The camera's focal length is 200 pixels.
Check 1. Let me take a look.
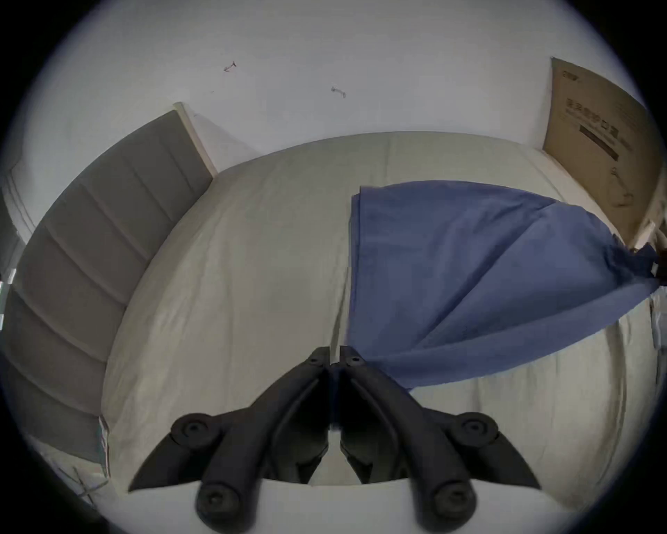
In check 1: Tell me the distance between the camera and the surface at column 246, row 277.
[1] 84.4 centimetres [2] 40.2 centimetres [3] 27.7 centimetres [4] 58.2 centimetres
[3] 27.7 centimetres
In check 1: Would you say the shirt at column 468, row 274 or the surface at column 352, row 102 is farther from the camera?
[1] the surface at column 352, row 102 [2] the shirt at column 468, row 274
[1] the surface at column 352, row 102
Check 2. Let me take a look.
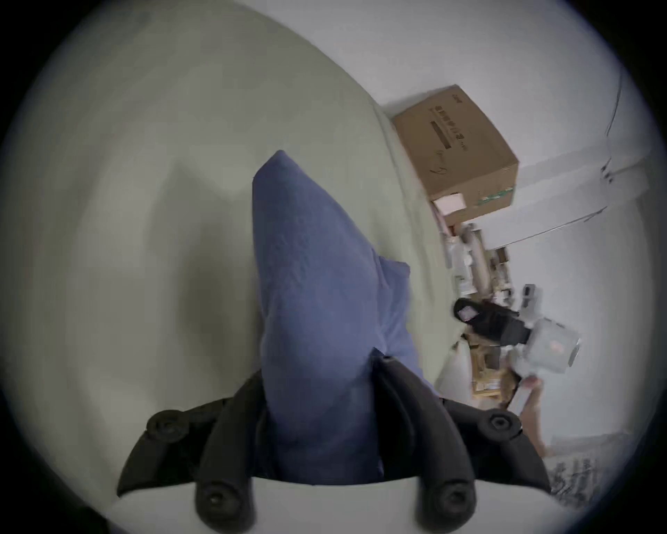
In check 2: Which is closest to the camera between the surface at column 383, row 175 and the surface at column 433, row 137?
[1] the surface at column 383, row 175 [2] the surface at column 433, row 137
[1] the surface at column 383, row 175
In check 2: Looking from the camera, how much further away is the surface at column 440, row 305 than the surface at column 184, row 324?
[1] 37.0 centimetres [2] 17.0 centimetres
[1] 37.0 centimetres
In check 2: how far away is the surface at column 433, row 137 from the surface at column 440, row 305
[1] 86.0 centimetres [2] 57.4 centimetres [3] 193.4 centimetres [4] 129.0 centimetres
[1] 86.0 centimetres
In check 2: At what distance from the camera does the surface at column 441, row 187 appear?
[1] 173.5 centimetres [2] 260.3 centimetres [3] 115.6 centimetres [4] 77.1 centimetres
[4] 77.1 centimetres
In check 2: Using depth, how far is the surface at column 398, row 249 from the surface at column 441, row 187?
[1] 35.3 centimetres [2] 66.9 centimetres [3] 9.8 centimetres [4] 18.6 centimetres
[2] 66.9 centimetres
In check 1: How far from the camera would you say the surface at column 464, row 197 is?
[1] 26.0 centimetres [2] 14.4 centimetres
[1] 26.0 centimetres
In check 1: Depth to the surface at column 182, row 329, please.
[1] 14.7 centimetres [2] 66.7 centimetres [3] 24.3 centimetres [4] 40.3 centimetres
[3] 24.3 centimetres
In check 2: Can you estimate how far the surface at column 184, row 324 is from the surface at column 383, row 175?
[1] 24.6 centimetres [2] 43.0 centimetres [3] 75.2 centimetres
[2] 43.0 centimetres
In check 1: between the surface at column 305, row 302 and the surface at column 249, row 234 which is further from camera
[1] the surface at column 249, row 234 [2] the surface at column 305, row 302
[1] the surface at column 249, row 234
